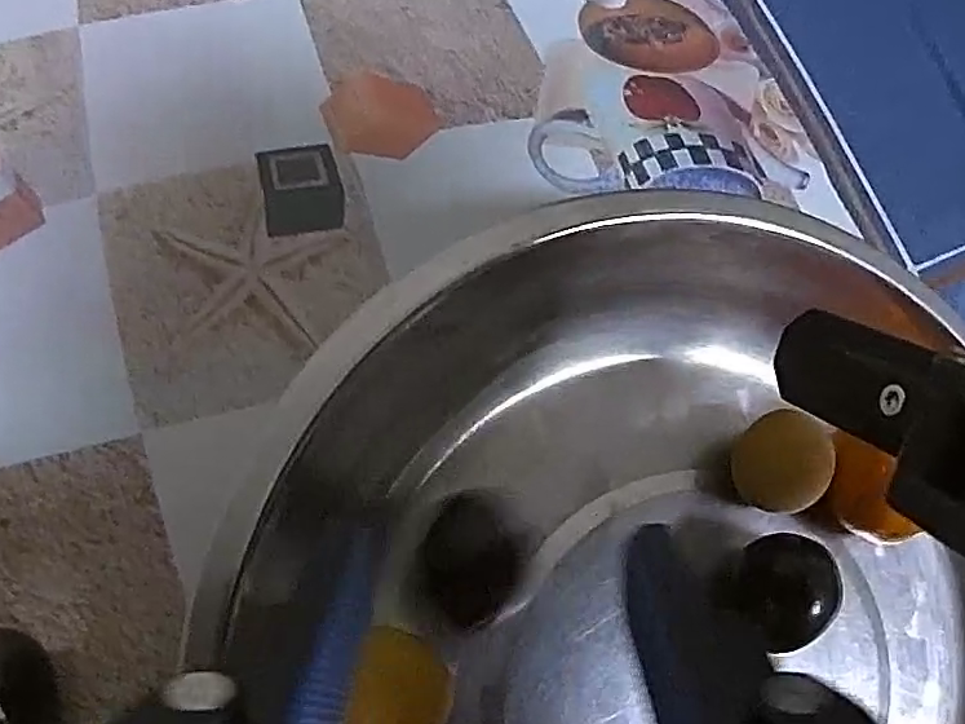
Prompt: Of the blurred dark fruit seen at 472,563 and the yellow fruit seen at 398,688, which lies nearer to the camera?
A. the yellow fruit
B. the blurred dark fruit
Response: A

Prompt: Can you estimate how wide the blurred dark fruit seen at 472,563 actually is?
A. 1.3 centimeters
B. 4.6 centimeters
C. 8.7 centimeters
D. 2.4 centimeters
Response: D

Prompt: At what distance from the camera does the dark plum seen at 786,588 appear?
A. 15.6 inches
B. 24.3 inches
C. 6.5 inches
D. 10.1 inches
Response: C

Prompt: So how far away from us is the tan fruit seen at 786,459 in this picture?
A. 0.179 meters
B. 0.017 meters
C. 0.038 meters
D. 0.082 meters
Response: A

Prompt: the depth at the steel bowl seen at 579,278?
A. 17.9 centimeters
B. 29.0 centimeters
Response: A

